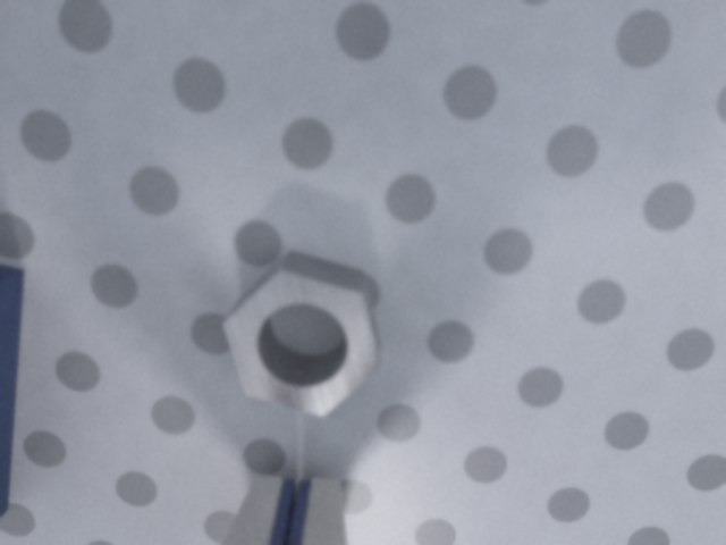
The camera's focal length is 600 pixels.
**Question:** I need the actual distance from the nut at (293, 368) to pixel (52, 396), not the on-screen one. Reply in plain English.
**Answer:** About 41 mm.

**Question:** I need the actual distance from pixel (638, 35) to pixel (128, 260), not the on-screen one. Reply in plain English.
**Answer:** About 77 mm.

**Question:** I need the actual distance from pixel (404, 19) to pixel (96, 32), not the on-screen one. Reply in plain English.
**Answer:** About 41 mm.

